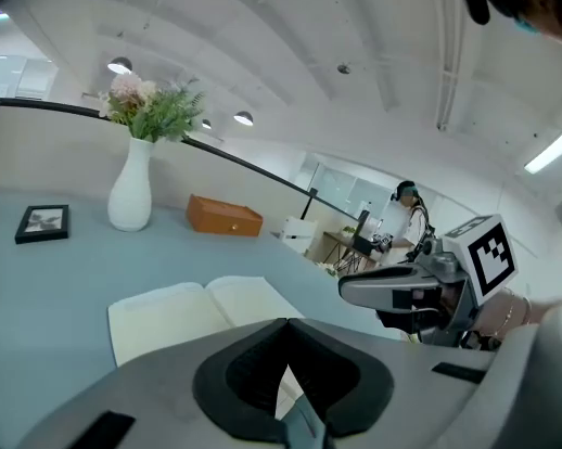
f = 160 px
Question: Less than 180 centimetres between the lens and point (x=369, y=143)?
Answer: no

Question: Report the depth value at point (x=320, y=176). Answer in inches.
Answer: 188.6 inches

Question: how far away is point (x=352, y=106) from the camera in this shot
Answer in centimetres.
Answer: 333.6 centimetres

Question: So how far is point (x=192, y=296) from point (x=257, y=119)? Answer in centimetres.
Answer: 578.0 centimetres

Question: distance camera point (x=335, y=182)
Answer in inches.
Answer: 178.7 inches

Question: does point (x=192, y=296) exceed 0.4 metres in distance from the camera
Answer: no

